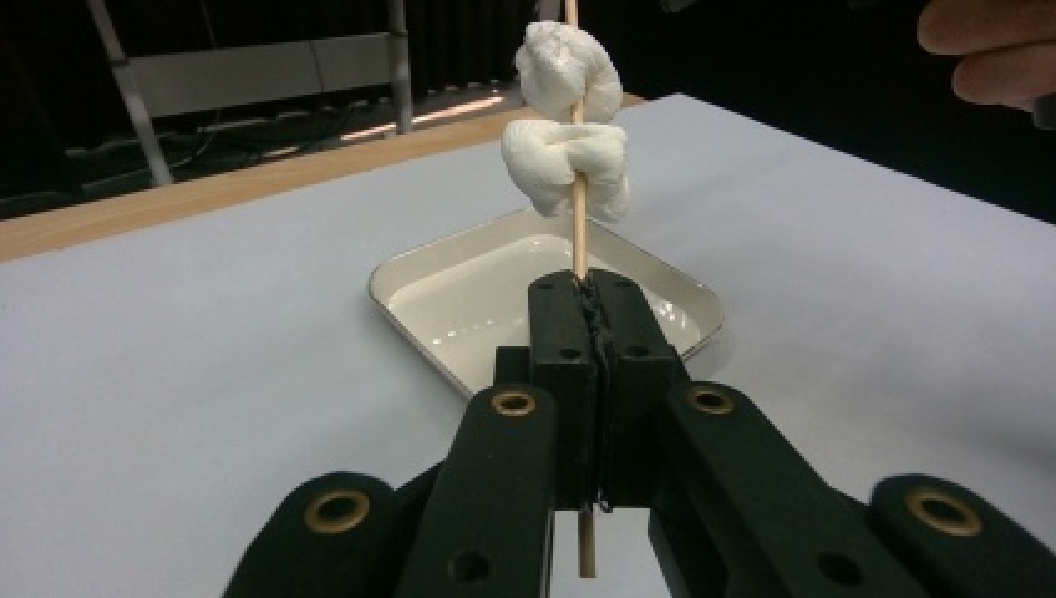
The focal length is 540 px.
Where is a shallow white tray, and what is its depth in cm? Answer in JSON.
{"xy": [449, 290], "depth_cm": 31.1}
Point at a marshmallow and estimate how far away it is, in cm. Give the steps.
Position in the image: (561, 61)
Edges: (519, 72), (613, 72)
Size in the image = 613 − 519 = 94 px
Actual size ≈ 2.9 cm
Depth = focal length × actual size / size in the image = 540 × 2.9 / 94 = 16.7 cm
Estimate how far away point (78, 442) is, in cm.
21.9
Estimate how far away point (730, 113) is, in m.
0.594
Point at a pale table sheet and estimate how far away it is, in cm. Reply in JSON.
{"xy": [215, 377], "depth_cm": 25.0}
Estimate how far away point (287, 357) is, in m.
0.263
